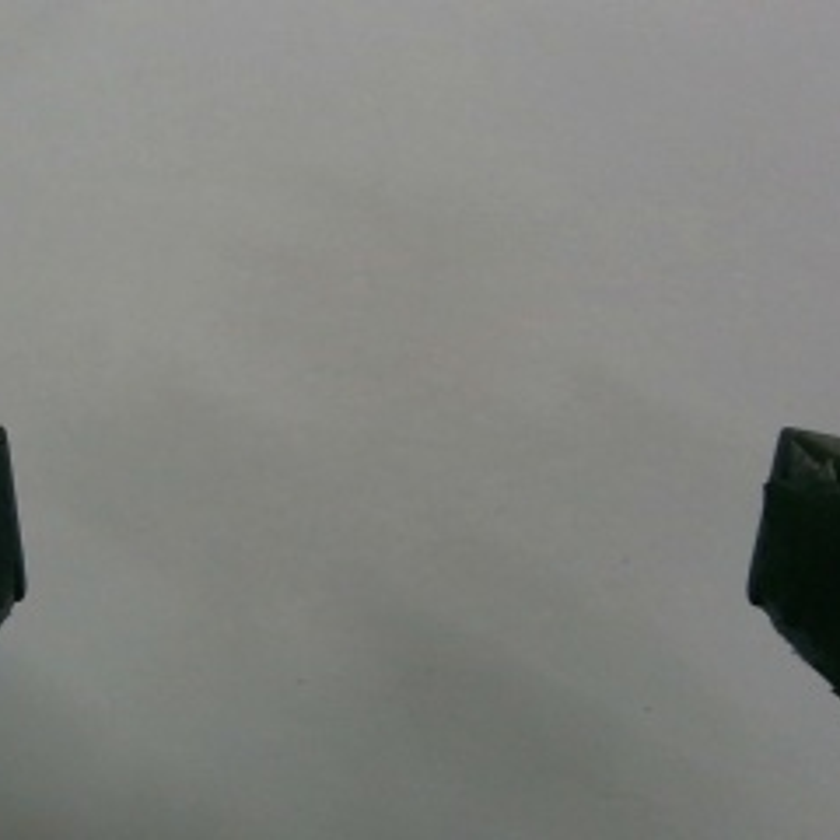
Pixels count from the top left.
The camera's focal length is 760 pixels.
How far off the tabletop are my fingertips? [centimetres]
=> 6 centimeters
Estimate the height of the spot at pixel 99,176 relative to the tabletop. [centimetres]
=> 0 centimeters
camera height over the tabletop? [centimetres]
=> 16 centimeters
